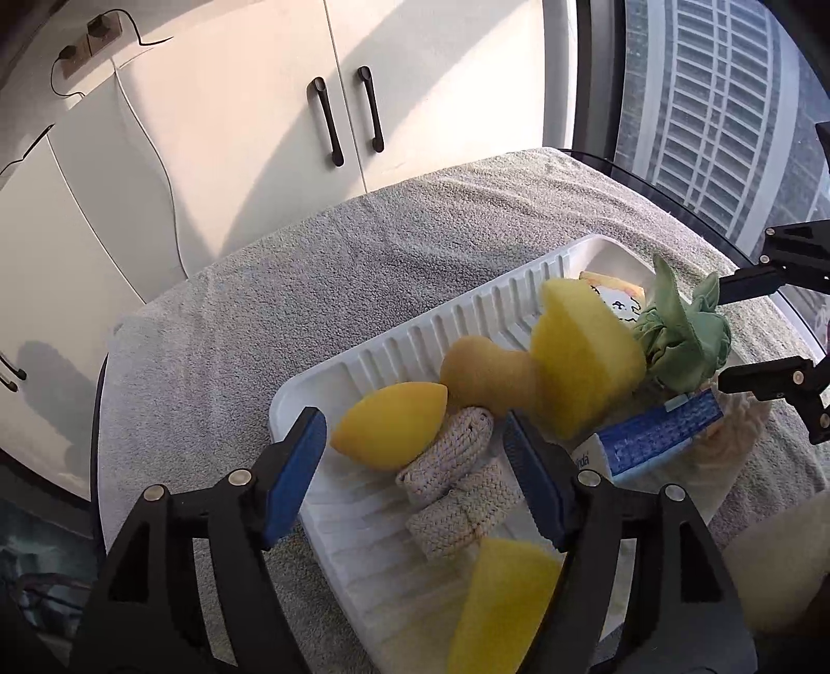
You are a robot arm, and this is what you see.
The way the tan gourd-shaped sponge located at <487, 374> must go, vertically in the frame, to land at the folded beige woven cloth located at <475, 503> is down.
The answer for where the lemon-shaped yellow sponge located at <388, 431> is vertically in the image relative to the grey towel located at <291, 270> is down.
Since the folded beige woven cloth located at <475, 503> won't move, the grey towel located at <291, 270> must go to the right in the image to meet it.
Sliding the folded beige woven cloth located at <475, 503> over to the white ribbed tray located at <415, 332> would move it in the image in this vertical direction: up.
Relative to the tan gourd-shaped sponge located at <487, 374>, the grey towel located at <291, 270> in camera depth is farther.
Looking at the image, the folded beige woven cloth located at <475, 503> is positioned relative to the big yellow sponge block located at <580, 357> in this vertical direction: down.
